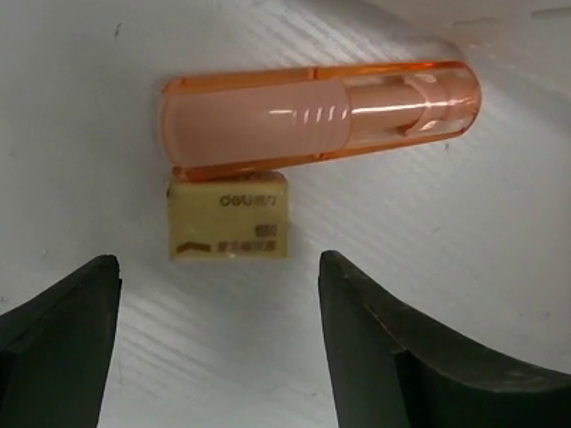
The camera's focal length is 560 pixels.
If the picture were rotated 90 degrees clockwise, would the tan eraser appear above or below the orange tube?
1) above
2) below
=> 1
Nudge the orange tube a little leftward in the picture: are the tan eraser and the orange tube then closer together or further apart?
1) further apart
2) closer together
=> 2
